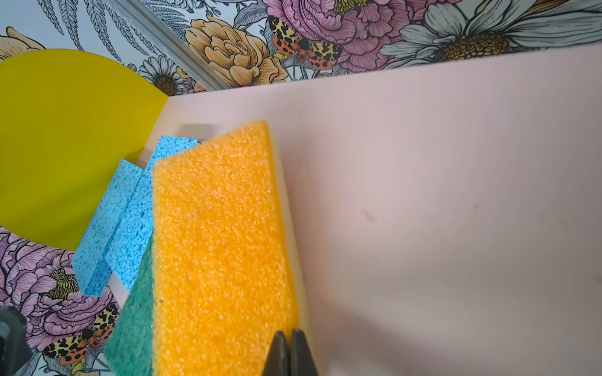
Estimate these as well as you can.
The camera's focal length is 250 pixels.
From the camera's point of view, which is nearer: pixel (322, 296) or pixel (588, 166)?
Answer:
Pixel (588, 166).
In three-dimensional space, how far apart are pixel (179, 57) and pixel (472, 15), in m?
Answer:
0.659 m.
distance pixel (169, 191) and pixel (371, 52)
(in m)
Answer:
0.466 m.
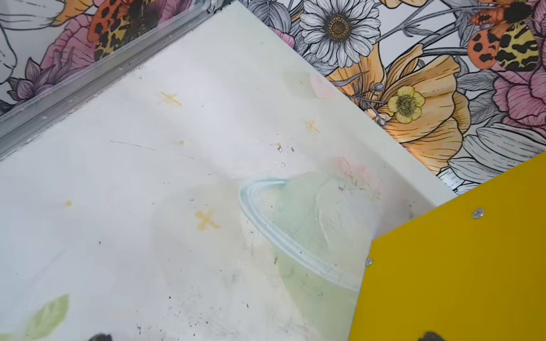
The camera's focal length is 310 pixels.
In three-dimensional space, how far apart are pixel (48, 36) and pixel (424, 296), in m?
Answer:
0.388 m.
distance pixel (511, 5) and pixel (2, 139)
(in m)
Answer:
0.595 m.
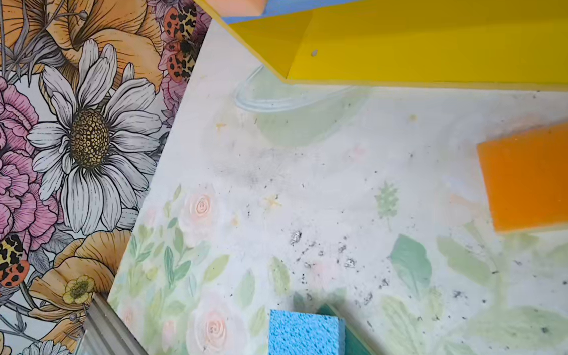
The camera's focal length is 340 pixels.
In three-dimensional space, how far apart are pixel (495, 268) and pixel (0, 345), in m?
Answer:
0.737 m.
distance pixel (266, 124) and pixel (42, 45)
(in m)
Answer:
0.399 m.
